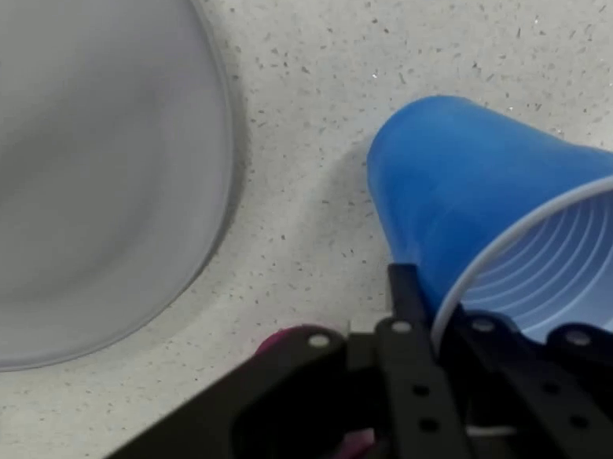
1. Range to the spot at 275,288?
The spot at 275,288 sits about 12.3 inches away.
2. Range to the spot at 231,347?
The depth is 13.0 inches.
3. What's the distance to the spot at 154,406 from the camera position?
That's 13.7 inches.
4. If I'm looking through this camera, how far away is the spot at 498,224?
Roughly 5.2 inches from the viewpoint.
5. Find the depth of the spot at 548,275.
Close to 8.0 inches.
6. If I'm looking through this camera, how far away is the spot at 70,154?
It's about 10.3 inches away.
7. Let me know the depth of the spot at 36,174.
I'd say 10.5 inches.
